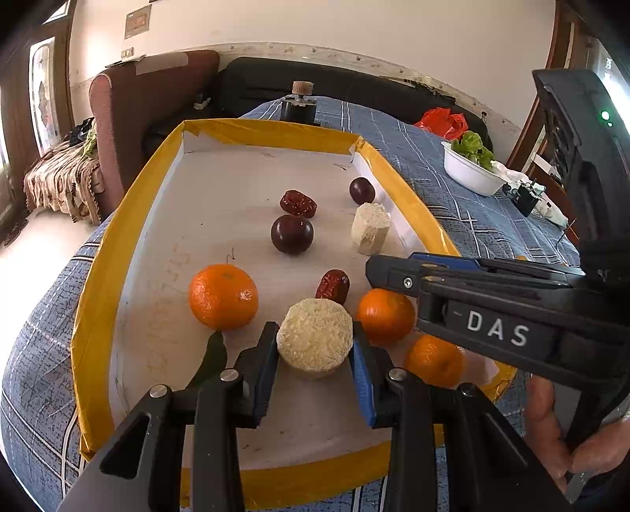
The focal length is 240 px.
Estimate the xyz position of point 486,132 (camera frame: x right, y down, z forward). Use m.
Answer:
(1.165, -0.898, 1.140)

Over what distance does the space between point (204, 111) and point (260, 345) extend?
1502mm

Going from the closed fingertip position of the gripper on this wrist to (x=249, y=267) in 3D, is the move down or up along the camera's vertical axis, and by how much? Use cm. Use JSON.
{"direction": "up", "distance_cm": 3.3}

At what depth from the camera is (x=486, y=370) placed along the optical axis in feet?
0.39

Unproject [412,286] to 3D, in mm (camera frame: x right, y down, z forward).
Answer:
(47, 10, 109)

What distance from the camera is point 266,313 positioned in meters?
0.14

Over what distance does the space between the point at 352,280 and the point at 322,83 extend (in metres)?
1.49

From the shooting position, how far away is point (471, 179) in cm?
32.6

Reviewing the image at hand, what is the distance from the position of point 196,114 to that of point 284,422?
148.9cm

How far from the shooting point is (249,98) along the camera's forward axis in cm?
121.1

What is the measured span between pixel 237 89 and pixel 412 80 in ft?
3.80

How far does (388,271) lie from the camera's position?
0.12 m

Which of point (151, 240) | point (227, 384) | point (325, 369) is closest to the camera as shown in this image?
point (227, 384)

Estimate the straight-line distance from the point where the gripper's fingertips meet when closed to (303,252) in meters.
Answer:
0.07

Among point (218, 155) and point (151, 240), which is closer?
point (151, 240)

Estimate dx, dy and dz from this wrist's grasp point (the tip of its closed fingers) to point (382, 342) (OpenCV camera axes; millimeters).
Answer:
(40, 10, 1)

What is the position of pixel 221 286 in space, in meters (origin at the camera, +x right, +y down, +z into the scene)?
(-0.045, 0.010, 0.111)

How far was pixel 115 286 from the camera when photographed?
10.8 cm

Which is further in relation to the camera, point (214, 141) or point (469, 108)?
point (469, 108)

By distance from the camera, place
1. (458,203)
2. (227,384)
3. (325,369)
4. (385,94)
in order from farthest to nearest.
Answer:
(385,94), (458,203), (325,369), (227,384)

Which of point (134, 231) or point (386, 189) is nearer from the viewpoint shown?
point (134, 231)

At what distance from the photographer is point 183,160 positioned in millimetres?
228

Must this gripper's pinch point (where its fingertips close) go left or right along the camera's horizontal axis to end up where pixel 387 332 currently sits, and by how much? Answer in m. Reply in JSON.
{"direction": "right", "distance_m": 0.041}

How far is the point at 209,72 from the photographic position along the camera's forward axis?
1.10 m

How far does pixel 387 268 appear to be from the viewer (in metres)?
0.13

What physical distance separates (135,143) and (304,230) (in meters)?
1.27

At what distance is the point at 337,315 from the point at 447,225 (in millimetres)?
221
